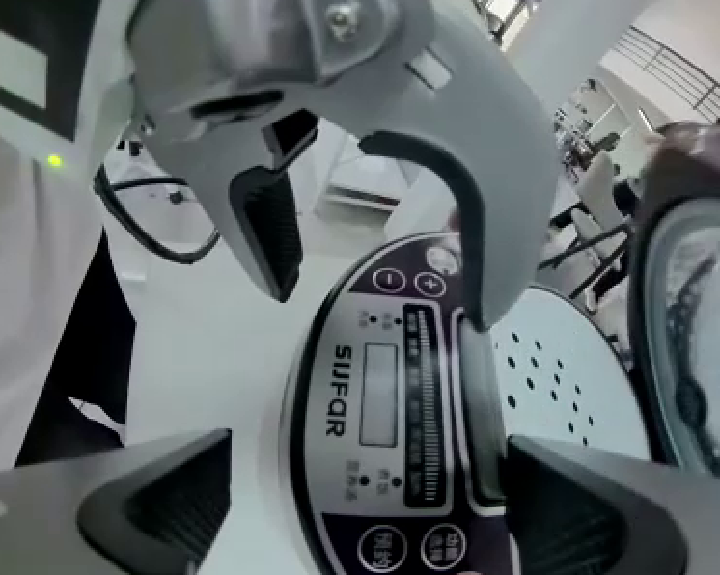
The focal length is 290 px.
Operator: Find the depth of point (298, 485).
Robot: 9 cm.
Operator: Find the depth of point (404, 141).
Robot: 8 cm.
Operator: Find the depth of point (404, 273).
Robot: 14 cm.
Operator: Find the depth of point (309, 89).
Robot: 7 cm.
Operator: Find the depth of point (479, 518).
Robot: 8 cm.
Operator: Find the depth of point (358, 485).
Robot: 8 cm.
